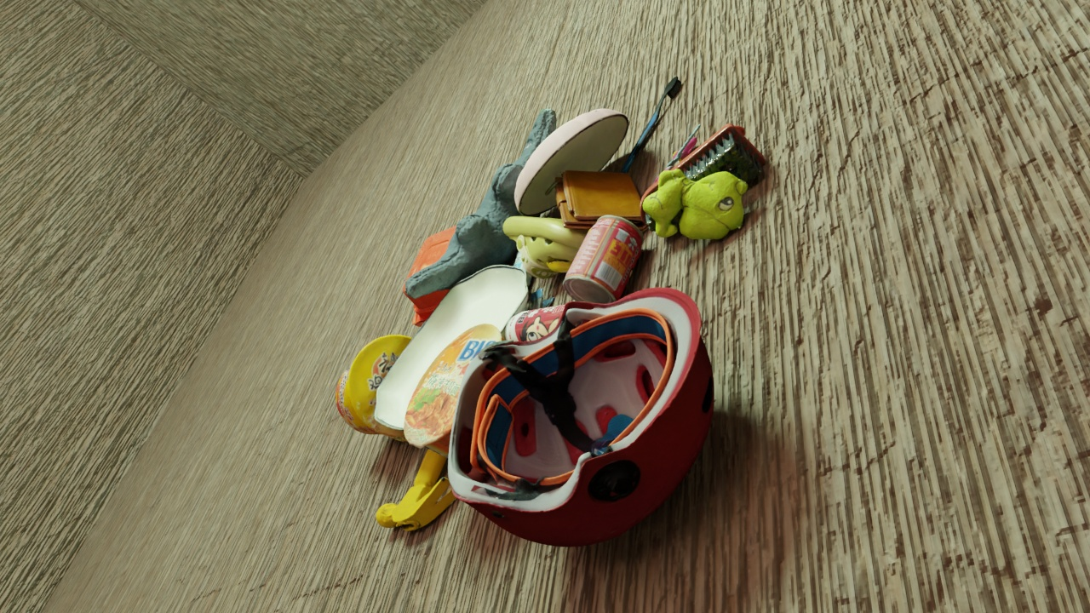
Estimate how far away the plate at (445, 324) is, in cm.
100.1
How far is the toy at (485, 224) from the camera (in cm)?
114.2
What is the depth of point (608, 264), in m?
0.861
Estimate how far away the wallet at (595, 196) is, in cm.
98.0
